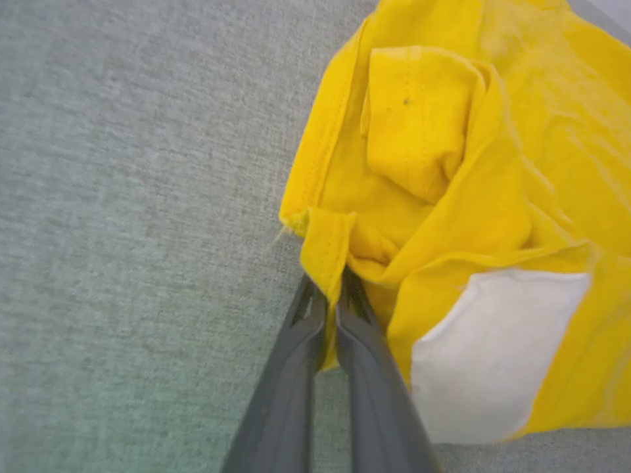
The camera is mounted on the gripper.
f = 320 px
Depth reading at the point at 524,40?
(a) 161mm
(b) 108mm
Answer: a
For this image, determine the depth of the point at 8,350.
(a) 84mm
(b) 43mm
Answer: a
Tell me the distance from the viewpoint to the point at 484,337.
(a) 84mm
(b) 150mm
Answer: a
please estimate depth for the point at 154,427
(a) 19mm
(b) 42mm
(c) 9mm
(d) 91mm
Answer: d
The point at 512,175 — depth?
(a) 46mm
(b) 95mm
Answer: b
